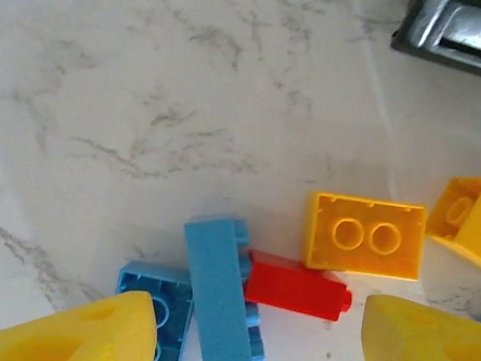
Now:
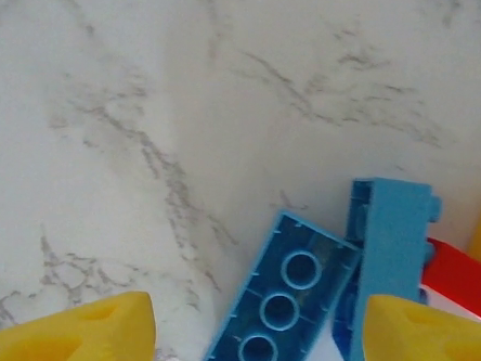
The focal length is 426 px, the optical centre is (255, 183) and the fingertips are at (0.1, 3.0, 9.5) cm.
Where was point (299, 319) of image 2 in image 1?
[162, 351]
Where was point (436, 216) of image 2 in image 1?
[242, 240]
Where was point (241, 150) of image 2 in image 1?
[89, 220]
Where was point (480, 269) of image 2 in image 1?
[291, 273]
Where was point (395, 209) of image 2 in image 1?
[209, 244]
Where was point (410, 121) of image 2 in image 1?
[225, 158]
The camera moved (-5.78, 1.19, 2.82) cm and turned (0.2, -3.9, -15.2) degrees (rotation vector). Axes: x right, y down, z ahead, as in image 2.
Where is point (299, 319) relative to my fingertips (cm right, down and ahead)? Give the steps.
In image 1: (162, 351)
Lens distortion: small
Without the rotation = (162, 351) rotated by (-0.2, 3.9, 15.2) degrees = (151, 324)
Shift in x = 151 − 299 = -148 px
Pixels from centre = 151 − 255 = -104 px
Depth = (focal length × move right − pixels from centre × move ahead) / shift = (426 × (-5.78) − (-104) × 2.82) / (-148) = (-2462.28 − (-293.28)) / (-148) = -2169 / (-148) = 14.7 cm
Right of the camera = (x − centre x) × depth / focal length = (299 − 255) × 14.7 / 426 = 1.5 cm
Down from the camera = (y − centre y) × depth / focal length = (319 − 183) × 14.7 / 426 = 4.7 cm
Offset = (right, down, depth) − fingertips = (1.5, 4.7, 14.7) − (0.1, 3.0, 9.5) = (1.4, 1.7, 5.2) cm
Between the fingers? no
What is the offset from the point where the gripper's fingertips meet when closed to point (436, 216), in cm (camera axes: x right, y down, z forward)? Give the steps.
In image 1: (242, 240)
Lens distortion: small
Without the rotation = (242, 240) rotated by (-0.2, 3.9, 15.2) degrees = (256, 240)
Shift in x = 256 − 436 = -180 px
Pixels from centre = 256 − 255 = 1 px
Depth = (focal length × move right − pixels from centre × move ahead) / shift = (426 × (-5.78) − 1 × 2.82) / (-180) = (-2462.28 − 2.82) / (-180) = -2465.1 / (-180) = 13.7 cm
Right of the camera = (x − centre x) × depth / focal length = (436 − 255) × 13.7 / 426 = 5.8 cm
Down from the camera = (y − centre y) × depth / focal length = (216 − 183) × 13.7 / 426 = 1.1 cm
Offset = (right, down, depth) − fingertips = (5.8, 1.1, 13.7) − (0.1, 3.0, 9.5) = (5.7, -1.9, 4.2) cm
Between the fingers? no
